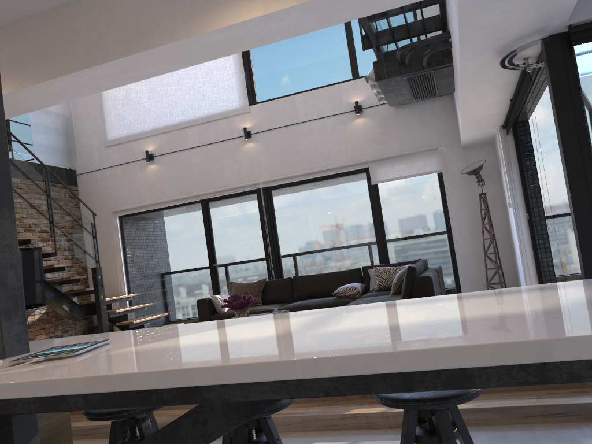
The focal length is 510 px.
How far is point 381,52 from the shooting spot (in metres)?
5.04

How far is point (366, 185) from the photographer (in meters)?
7.23

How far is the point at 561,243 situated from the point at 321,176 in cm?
359

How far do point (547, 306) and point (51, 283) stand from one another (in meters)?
7.22

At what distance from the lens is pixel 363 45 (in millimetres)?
4931

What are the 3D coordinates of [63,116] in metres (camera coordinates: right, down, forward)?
(-3.86, -1.89, 8.53)

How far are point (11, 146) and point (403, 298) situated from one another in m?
6.17

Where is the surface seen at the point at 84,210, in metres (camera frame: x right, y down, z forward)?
(-3.56, -0.33, 8.63)

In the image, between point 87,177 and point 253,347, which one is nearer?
point 253,347

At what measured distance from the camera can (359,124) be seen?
283 inches

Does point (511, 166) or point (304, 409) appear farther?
point (511, 166)

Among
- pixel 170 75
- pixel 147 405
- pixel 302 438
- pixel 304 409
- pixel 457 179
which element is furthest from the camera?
pixel 170 75

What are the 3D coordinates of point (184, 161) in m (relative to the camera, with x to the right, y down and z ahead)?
(-1.76, -1.07, 8.05)

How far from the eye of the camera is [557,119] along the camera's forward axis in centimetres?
319

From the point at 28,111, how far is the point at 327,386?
364 cm

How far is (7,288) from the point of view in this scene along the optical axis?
160cm

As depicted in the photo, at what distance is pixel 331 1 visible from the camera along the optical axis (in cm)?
273

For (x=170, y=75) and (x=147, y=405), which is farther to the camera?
(x=170, y=75)

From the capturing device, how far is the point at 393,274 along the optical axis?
6156 mm

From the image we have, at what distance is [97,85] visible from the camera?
11.2ft

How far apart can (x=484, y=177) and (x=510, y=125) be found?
5.00 feet

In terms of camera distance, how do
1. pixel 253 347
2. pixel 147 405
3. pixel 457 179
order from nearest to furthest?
1. pixel 147 405
2. pixel 253 347
3. pixel 457 179

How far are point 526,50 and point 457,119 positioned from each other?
317 centimetres
